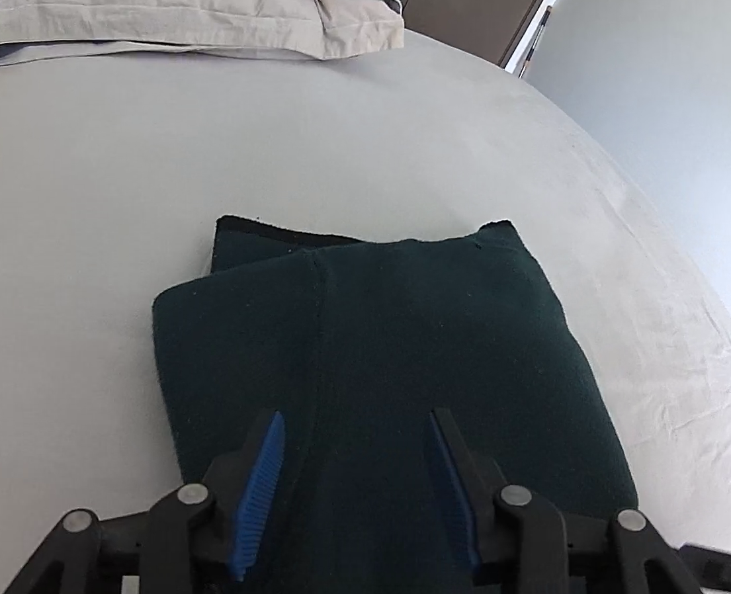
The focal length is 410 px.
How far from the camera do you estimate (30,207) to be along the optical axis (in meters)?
0.196

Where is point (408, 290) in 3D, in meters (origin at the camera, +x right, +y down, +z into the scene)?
(0.023, -0.004, 0.214)

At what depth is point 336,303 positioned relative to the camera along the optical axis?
0.647 feet

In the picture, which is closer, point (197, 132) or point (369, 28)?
point (197, 132)

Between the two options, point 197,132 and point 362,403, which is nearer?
point 362,403

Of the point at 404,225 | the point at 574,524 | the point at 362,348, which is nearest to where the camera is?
the point at 574,524

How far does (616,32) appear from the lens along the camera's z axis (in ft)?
5.065

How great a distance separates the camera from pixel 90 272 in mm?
185

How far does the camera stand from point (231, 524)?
66 mm

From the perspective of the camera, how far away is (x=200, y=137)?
1.005 ft

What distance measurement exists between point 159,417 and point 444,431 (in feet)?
0.393

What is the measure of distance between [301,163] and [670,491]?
401mm

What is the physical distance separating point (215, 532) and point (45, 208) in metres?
0.250

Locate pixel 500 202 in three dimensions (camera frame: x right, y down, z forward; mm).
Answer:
(144, -101, 407)

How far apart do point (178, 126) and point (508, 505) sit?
365 millimetres

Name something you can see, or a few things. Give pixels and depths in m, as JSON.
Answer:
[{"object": "dark teal knitted garment", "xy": [385, 357], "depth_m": 0.185}, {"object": "pale grey bed sheet", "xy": [21, 264], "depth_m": 0.169}]

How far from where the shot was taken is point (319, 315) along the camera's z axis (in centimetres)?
19.0

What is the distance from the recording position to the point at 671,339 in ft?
1.215
